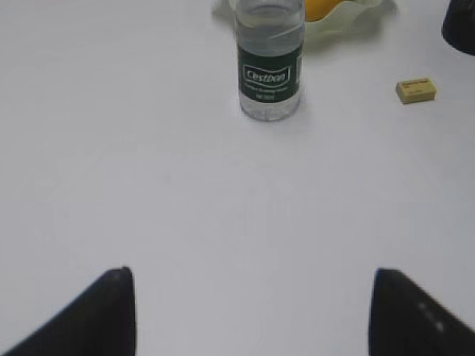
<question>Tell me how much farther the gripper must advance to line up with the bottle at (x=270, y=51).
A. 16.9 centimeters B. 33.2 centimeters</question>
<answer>B. 33.2 centimeters</answer>
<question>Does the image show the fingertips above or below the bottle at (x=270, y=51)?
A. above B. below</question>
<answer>B. below</answer>
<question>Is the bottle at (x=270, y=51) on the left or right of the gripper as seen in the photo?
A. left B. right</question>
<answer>B. right</answer>
